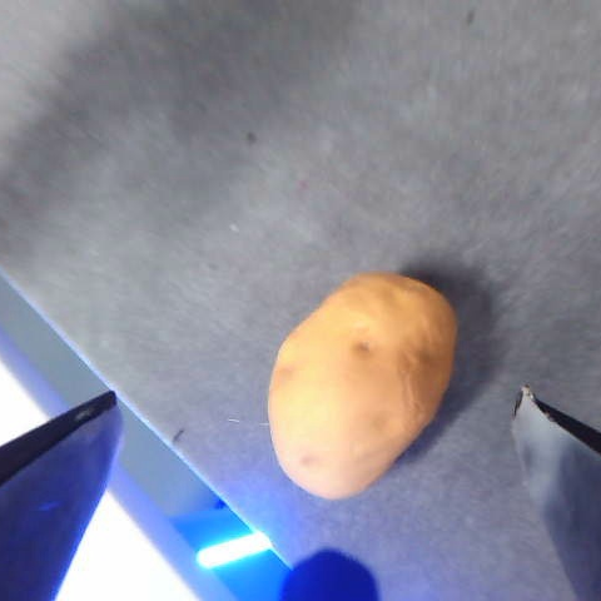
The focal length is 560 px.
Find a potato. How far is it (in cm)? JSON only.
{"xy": [362, 382], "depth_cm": 19.6}
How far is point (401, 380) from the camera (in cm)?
19.6
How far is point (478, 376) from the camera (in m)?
0.237
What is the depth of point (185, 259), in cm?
30.2
